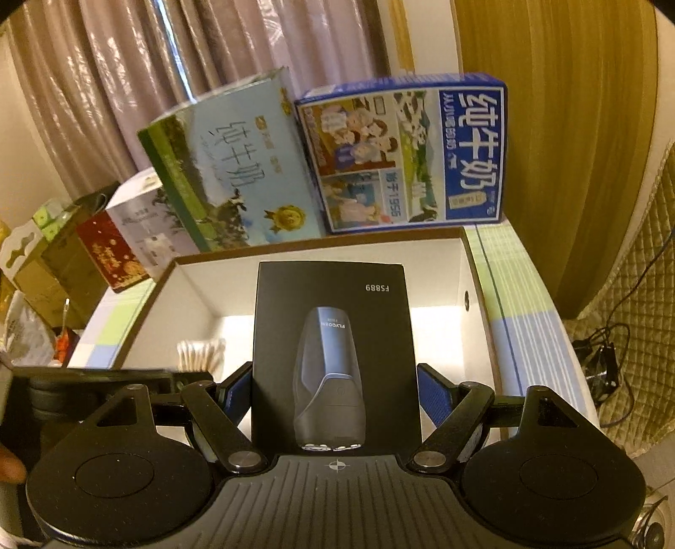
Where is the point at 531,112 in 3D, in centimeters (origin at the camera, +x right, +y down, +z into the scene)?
(33.6, -31.0, 40.3)

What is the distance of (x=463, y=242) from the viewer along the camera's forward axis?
281 mm

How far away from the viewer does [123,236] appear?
0.454 m

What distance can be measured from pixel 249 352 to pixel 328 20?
4.099 feet

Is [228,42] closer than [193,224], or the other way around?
[193,224]

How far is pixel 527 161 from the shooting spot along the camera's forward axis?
471mm

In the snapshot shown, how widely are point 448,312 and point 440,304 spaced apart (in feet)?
0.047

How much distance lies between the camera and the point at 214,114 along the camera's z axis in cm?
32.2

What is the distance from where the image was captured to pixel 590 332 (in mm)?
576

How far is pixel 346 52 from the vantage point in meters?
0.988

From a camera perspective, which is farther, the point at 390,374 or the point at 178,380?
the point at 178,380

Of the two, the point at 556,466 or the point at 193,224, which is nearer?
the point at 556,466

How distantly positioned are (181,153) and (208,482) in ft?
1.384

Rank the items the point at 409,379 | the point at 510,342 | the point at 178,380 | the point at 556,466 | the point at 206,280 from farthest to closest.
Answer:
the point at 206,280, the point at 510,342, the point at 178,380, the point at 409,379, the point at 556,466

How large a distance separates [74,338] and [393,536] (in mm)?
1291

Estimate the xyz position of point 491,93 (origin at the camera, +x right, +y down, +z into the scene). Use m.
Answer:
(0.199, -0.256, 0.310)

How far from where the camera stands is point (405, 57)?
2.088 ft

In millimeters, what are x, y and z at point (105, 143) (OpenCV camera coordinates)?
(-1129, -723, 1101)

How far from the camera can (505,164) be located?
1.247ft

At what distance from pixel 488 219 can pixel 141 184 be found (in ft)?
1.834

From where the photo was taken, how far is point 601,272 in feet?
2.148

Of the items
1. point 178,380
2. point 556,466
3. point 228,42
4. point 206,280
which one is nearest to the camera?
point 556,466

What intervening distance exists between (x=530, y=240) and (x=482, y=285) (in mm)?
343
